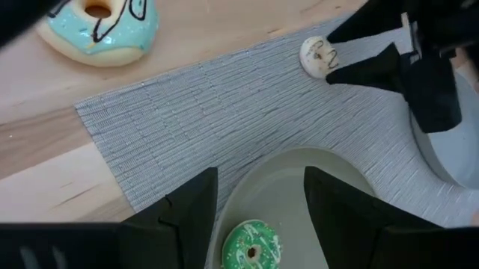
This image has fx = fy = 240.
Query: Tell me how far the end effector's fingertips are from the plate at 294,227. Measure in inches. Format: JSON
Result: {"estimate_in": 5.4}
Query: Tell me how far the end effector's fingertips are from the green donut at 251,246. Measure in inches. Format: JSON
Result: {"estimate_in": 4.0}
